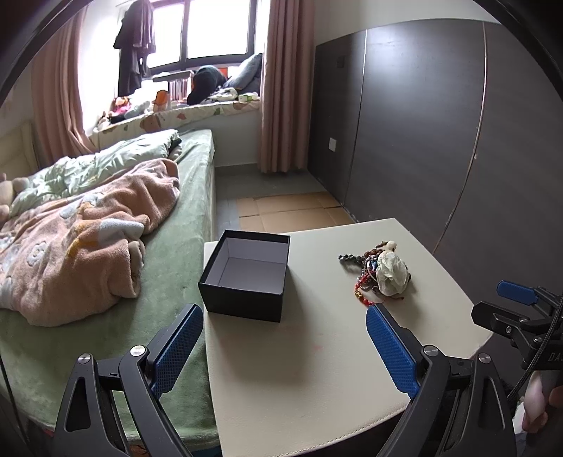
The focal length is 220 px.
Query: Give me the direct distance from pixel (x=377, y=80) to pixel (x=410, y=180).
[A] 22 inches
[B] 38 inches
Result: A
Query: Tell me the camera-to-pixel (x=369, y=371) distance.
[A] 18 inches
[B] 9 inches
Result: B
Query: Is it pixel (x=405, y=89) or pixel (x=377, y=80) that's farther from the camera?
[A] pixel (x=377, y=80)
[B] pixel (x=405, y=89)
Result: A
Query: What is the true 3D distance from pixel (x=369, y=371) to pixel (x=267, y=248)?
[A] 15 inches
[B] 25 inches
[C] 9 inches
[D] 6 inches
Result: C
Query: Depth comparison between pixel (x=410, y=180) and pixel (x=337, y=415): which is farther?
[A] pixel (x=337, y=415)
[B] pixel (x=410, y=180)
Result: B
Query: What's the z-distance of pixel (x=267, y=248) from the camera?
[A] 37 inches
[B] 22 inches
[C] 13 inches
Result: C
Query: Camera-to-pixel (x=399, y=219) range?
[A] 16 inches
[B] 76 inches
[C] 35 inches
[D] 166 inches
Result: C
